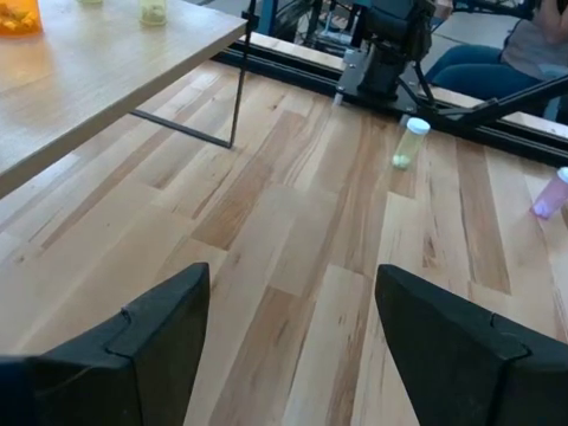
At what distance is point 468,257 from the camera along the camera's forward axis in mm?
408

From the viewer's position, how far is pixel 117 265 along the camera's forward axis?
31.1 cm

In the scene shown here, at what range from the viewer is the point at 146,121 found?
0.477 m

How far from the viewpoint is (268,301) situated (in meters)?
0.317

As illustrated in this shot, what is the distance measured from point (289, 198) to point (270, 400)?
21.8 centimetres

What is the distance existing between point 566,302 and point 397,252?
17.1cm

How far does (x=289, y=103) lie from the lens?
59.1 centimetres

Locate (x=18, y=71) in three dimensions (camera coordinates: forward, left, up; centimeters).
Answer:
(22.4, 16.1, 8.6)

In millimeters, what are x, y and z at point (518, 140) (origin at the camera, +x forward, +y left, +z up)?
(607, -363, 112)

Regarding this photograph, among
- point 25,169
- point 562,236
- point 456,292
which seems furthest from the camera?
point 562,236

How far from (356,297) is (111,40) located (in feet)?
0.940

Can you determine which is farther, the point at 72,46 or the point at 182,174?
the point at 182,174

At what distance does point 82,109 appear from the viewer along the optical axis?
208 millimetres

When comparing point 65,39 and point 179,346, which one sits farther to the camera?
point 65,39

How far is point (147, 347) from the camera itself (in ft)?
0.196

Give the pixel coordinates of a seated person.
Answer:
(559, 43)

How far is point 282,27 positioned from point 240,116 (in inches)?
64.07

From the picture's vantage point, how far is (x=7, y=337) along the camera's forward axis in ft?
0.817
